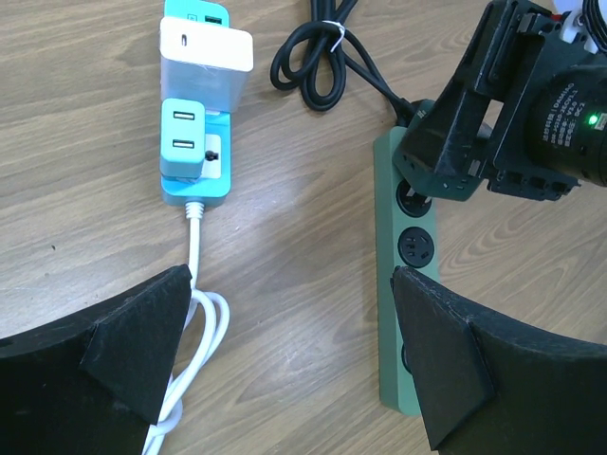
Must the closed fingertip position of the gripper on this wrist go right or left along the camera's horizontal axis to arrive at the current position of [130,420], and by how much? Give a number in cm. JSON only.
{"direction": "left", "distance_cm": 4.3}

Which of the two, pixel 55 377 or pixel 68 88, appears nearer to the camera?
pixel 55 377

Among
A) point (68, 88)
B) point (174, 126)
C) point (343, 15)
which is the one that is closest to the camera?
point (174, 126)

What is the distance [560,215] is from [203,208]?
40.8 cm

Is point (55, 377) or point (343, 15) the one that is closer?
point (55, 377)

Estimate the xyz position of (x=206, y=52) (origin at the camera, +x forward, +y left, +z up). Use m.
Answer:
(0.223, 0.060, 0.109)

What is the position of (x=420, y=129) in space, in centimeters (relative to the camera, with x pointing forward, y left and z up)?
(27.1, -8.4, 7.6)

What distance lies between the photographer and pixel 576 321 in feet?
1.366

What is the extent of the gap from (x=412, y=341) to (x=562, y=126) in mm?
140

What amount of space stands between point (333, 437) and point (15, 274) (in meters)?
0.263

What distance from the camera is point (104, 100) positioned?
0.919ft

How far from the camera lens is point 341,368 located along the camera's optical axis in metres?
0.312

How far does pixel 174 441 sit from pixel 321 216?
20.5cm

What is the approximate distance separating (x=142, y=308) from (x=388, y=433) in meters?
0.284

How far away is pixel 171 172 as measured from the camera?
237mm

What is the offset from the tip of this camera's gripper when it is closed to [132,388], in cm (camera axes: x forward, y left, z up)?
(-4.7, 4.3, -2.7)

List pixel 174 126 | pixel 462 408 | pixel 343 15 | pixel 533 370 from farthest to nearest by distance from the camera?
pixel 343 15
pixel 174 126
pixel 462 408
pixel 533 370

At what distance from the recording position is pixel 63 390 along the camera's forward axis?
74mm

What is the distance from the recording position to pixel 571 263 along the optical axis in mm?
428

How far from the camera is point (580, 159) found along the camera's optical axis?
0.179 metres

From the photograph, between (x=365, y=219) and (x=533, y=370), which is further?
(x=365, y=219)

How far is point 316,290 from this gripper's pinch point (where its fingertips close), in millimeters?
170

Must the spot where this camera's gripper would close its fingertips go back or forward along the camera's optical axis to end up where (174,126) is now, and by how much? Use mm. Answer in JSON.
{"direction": "forward", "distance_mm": 70}

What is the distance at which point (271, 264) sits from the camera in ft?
1.002

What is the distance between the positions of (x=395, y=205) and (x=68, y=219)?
0.836 feet

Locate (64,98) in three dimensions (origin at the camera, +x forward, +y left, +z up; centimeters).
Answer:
(27.1, 17.8, 10.0)

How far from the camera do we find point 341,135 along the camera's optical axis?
348 millimetres
